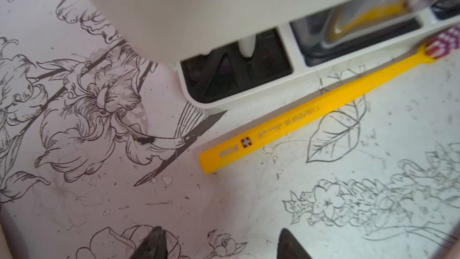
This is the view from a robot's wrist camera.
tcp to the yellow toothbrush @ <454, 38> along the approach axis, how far The yellow toothbrush @ <454, 38>: 0.06 metres.
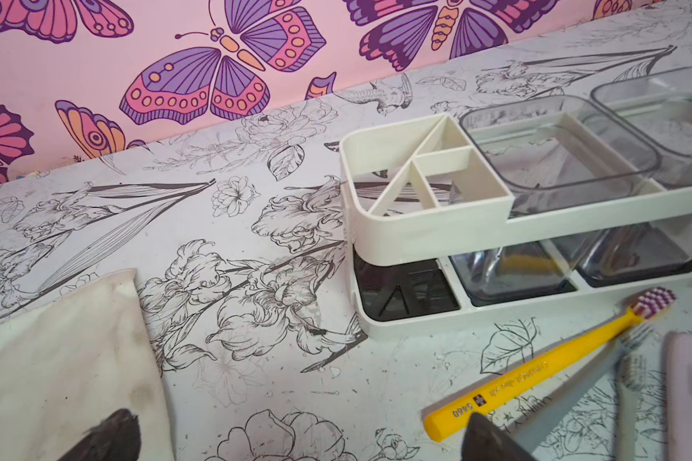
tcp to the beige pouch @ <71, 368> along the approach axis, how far The beige pouch @ <71, 368>: 0.12 metres.
